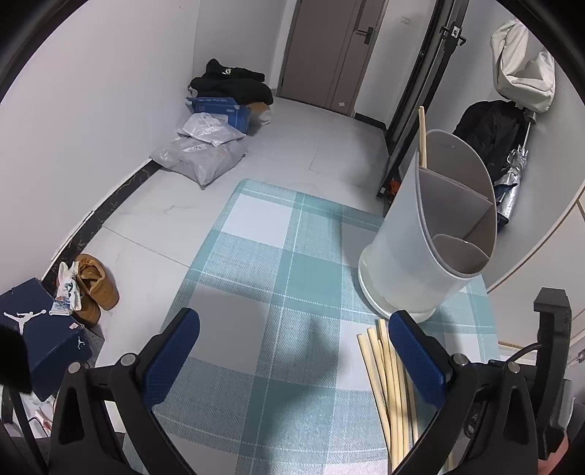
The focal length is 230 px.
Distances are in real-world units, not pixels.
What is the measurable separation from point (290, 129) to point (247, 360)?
1.657 metres

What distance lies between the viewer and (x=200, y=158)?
2.862 feet

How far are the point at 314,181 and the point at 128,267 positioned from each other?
929mm

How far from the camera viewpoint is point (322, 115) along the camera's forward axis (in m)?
1.911

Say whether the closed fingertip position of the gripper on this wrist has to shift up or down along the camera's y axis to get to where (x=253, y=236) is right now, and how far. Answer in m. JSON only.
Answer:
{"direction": "up", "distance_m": 0.050}

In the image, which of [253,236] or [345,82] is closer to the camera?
[253,236]

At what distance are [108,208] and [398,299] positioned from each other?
3.402 feet

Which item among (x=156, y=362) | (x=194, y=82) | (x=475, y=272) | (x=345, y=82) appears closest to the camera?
(x=156, y=362)

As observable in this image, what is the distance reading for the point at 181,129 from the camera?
964mm

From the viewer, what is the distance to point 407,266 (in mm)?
172

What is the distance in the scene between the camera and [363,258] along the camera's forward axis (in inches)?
9.67

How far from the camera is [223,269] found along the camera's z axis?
225 mm

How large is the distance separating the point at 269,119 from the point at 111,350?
170.7 cm

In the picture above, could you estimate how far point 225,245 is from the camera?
244 millimetres

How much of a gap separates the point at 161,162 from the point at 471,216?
1.155m

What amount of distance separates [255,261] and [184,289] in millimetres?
81

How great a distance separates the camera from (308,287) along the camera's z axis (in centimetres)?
23.5

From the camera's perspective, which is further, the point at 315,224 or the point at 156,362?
the point at 315,224

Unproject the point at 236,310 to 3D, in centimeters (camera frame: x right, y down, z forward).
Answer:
(-5.2, 5.6, 20.2)

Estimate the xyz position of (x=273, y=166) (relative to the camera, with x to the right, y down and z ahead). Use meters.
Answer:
(-0.098, -0.441, 1.138)

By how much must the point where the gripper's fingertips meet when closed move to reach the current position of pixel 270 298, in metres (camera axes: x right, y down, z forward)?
(-0.021, 0.013, 0.087)

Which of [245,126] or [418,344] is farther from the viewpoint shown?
[245,126]

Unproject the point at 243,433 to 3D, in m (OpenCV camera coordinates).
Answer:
(-0.039, 0.146, 0.133)

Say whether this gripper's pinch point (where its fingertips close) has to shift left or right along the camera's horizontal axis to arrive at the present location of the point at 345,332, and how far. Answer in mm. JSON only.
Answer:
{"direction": "right", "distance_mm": 53}

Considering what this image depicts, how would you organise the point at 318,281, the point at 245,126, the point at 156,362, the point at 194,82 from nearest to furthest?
1. the point at 156,362
2. the point at 318,281
3. the point at 194,82
4. the point at 245,126

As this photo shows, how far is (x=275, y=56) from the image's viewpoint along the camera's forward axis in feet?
5.622

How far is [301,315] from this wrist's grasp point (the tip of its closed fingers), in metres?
0.087
